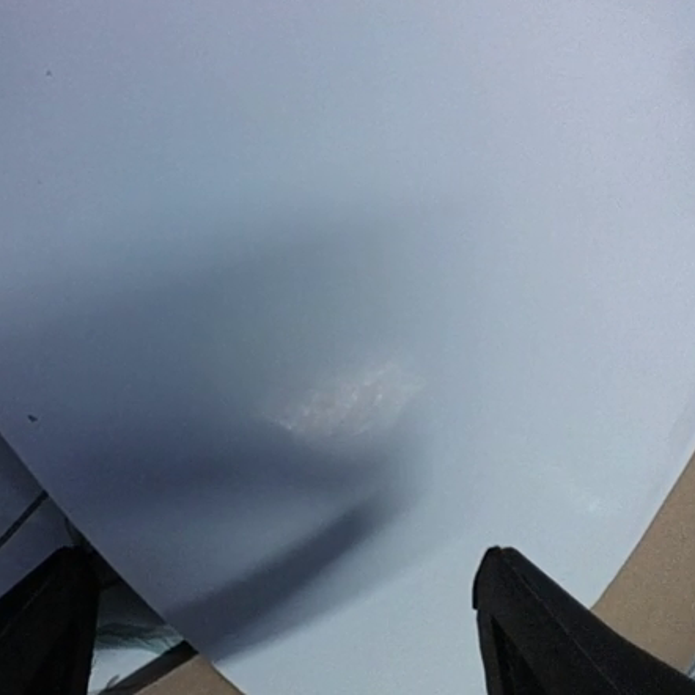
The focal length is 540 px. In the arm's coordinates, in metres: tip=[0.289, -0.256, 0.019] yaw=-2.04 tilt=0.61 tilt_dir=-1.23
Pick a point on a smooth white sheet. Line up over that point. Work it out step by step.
Smooth white sheet: at (340, 261)
Where the gripper would land: (265, 560)
Gap right in the image ~ 0.016 m
Gap up in the image ~ 0.061 m
Image right, in the arm's axes = (cos(yaw), sin(yaw)) = (cos(-2.04), sin(-2.04)) = (-0.452, -0.892)
Image up, in the arm's axes = (-sin(yaw), cos(yaw)) = (0.892, -0.452)
Move = gap right * image right + gap up * image up = 0.016 * (-0.452, -0.892) + 0.061 * (0.892, -0.452) = (0.047, -0.042) m
Target = tip + move = (0.289, -0.256) + (0.047, -0.042) = (0.336, -0.298) m
Length of the move = sqrt(0.047**2 + (-0.042)**2) = 0.063 m
Lined up before moving (within 0.02 m)? 0.063 >= 0.02, so no
